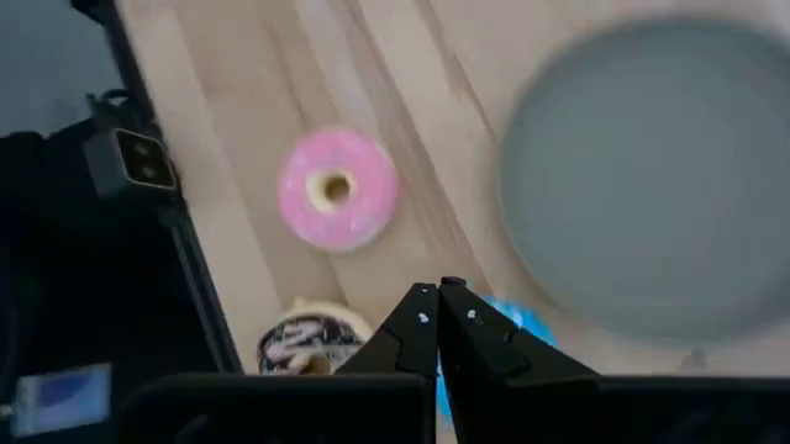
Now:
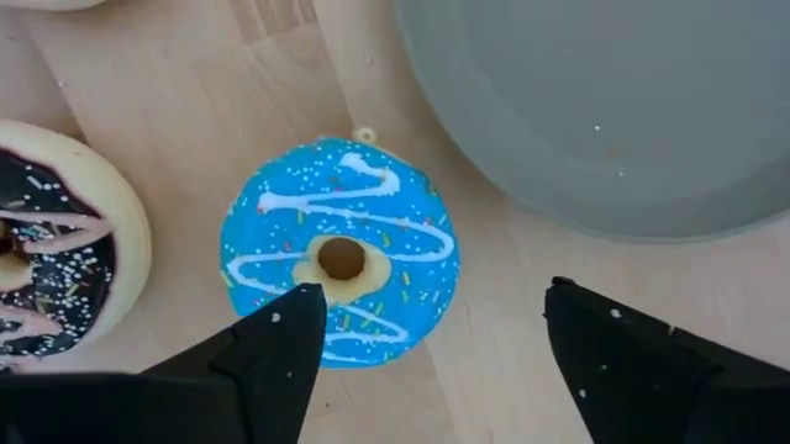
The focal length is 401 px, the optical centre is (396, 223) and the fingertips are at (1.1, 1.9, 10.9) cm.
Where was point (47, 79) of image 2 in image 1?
[332, 280]
